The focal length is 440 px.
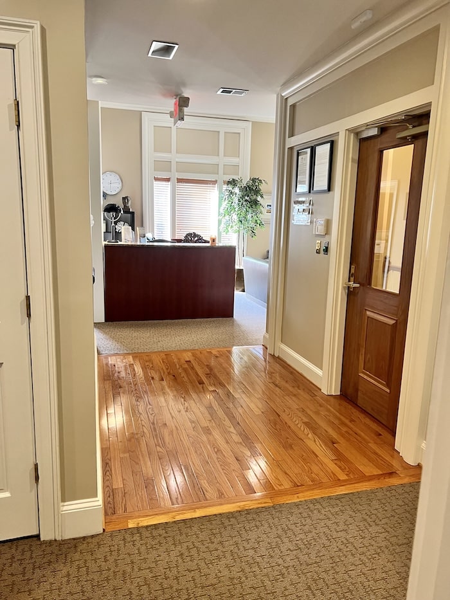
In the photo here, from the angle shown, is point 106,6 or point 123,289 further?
point 123,289

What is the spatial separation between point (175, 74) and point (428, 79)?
7.73ft

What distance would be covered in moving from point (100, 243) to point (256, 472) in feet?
12.4

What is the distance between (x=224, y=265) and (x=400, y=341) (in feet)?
11.3

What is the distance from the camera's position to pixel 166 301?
5.92 meters

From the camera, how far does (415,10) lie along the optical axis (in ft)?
8.16

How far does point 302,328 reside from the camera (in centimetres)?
409

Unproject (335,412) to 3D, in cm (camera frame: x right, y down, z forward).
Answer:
(84, 86, 336)

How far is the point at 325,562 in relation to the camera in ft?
6.17

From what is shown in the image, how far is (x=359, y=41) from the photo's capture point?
117 inches

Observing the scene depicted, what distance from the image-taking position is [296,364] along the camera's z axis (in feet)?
13.8

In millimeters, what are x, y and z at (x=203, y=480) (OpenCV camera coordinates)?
(-120, 1007, 2459)

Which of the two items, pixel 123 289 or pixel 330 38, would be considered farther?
pixel 123 289

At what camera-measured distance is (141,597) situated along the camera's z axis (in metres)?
1.68

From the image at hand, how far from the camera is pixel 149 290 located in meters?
5.82

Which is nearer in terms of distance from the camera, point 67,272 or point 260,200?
point 67,272

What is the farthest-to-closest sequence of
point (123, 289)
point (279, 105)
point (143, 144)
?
point (143, 144) → point (123, 289) → point (279, 105)

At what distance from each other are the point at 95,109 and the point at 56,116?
3.84m

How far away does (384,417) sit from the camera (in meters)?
3.13

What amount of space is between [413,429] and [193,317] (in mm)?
3813

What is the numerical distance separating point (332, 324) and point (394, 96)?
1.68 meters

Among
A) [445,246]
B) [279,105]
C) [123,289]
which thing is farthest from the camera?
[123,289]

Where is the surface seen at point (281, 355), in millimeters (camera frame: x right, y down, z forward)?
(586, 576, 4539)
